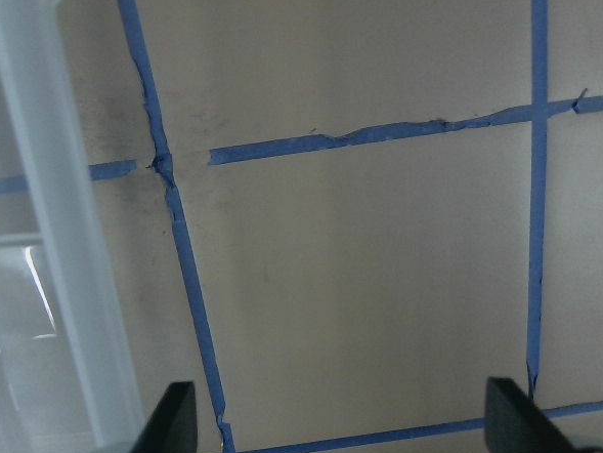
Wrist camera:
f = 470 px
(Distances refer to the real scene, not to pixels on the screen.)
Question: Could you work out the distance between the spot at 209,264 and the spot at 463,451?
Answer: About 25.6 centimetres.

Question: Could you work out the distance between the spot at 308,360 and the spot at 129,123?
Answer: About 20.4 centimetres.

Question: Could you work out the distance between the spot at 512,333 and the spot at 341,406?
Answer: About 13.9 centimetres.

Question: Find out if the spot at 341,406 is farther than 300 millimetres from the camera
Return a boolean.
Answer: True

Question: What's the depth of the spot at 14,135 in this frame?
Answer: About 28.9 centimetres.

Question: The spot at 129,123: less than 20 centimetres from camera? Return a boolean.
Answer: False

